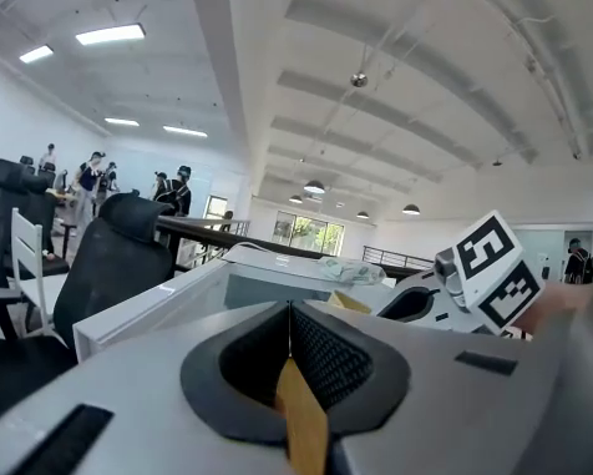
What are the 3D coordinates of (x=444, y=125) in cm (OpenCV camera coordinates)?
(313.8, -221.6, 292.7)

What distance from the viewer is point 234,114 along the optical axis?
165.6 centimetres

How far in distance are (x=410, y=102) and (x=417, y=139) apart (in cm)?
120.1

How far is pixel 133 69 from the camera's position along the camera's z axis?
2.136 metres

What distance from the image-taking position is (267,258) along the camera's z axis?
581 mm

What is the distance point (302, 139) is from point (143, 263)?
4.985 meters

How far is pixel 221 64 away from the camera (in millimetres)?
946

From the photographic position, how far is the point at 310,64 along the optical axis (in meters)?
2.309

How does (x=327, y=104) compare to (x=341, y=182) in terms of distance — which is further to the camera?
(x=341, y=182)

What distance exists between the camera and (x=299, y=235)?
614.9cm

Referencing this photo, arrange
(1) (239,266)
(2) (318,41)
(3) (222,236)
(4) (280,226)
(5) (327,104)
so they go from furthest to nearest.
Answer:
1. (4) (280,226)
2. (5) (327,104)
3. (2) (318,41)
4. (3) (222,236)
5. (1) (239,266)

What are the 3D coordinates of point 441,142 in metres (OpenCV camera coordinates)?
(3.417, -2.072, 3.413)

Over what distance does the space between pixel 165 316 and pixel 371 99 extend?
415.2 cm

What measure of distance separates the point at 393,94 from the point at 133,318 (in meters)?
4.062

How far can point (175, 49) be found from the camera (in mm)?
1841

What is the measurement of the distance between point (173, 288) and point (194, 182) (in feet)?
17.706

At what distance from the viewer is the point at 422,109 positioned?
270.6cm

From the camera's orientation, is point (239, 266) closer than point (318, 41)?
Yes

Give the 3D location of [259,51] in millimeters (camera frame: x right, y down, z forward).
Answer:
(-345, -1774, 1269)

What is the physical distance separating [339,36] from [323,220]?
16.809ft

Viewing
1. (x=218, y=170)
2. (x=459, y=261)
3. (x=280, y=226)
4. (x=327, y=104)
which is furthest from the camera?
(x=280, y=226)

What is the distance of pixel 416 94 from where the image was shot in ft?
7.828

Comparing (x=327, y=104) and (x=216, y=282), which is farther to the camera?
(x=327, y=104)
